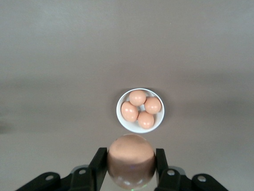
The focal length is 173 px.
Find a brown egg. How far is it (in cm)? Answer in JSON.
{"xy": [131, 162], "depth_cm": 14.6}
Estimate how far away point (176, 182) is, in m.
0.106
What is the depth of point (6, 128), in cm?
50.6
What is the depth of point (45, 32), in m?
0.422
